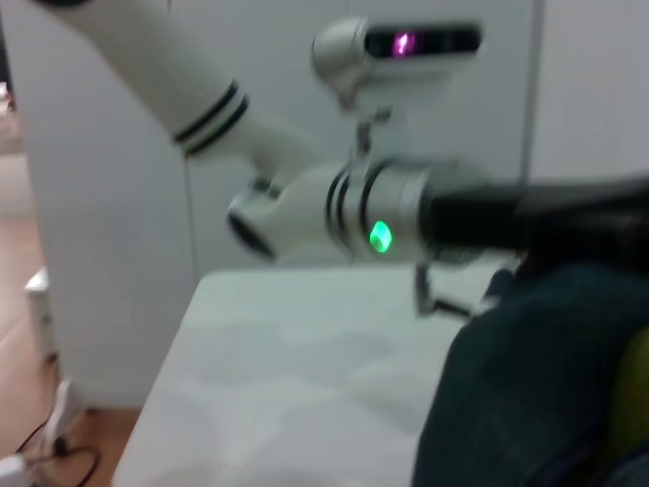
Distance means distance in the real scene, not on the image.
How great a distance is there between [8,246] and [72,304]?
1.346 meters

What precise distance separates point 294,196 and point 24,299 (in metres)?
2.090

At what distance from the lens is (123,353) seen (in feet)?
5.111

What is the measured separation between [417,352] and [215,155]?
10.40 inches

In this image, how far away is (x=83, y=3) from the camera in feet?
1.266

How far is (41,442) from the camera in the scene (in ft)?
5.007

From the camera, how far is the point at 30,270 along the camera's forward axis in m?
2.474

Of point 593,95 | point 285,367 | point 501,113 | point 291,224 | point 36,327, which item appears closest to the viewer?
point 291,224

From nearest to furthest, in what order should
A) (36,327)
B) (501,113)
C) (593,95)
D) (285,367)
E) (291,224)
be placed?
1. (291,224)
2. (285,367)
3. (593,95)
4. (501,113)
5. (36,327)

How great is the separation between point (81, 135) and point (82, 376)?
564 mm

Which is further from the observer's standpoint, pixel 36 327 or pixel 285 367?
pixel 36 327

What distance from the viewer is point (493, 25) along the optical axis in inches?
47.65

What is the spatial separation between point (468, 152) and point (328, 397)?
0.869m

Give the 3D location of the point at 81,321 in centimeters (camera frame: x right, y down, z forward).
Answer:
(-54.3, 17.4, 153.9)

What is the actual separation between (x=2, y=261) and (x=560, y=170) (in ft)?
6.981

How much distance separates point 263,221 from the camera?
0.414m

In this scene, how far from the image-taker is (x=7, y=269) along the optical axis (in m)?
2.483

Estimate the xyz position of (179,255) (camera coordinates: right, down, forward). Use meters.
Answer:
(-0.311, 0.027, 1.464)

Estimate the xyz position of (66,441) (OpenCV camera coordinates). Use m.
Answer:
(-0.572, 0.440, 1.530)

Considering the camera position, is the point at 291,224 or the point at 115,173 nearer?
the point at 291,224

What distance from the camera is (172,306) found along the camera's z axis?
150.9 cm

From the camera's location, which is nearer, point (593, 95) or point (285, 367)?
point (285, 367)

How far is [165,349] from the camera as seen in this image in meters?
1.544
